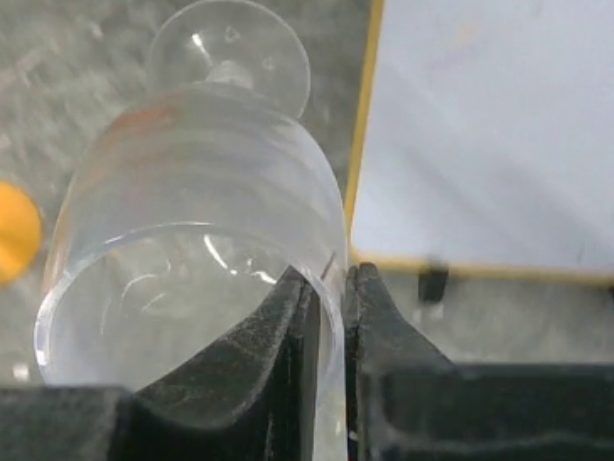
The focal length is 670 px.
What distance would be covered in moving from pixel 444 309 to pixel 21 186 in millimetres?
310

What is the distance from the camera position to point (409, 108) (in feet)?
1.309

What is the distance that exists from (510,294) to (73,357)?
0.397 meters

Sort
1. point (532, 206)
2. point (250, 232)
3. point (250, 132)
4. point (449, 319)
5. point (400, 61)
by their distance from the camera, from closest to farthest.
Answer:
point (250, 232), point (250, 132), point (400, 61), point (532, 206), point (449, 319)

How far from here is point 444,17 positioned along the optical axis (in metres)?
0.371

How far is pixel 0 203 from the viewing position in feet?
1.538

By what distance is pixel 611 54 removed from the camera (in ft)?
1.248

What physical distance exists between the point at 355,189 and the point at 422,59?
0.307 ft

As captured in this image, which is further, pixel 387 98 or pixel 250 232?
pixel 387 98

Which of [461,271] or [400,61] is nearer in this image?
[400,61]

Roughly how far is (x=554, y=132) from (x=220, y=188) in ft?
1.073

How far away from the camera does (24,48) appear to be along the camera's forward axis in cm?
48.3

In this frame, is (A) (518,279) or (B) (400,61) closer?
(B) (400,61)

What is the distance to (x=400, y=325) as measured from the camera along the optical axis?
0.103 meters

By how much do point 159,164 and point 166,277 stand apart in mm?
28

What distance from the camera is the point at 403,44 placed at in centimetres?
38.0

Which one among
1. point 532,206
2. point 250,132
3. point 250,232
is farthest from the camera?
point 532,206

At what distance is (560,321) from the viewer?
0.481 metres

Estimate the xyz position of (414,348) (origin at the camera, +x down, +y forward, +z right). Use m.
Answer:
(0.016, 0.092, 0.015)

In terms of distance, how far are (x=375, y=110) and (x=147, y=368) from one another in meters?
0.283

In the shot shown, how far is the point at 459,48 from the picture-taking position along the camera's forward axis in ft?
1.246

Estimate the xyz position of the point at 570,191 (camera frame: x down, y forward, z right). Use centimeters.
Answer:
(-2.6, 42.6, 17.5)

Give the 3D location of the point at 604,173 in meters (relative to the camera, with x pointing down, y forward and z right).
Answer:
(-0.038, 0.420, 0.196)
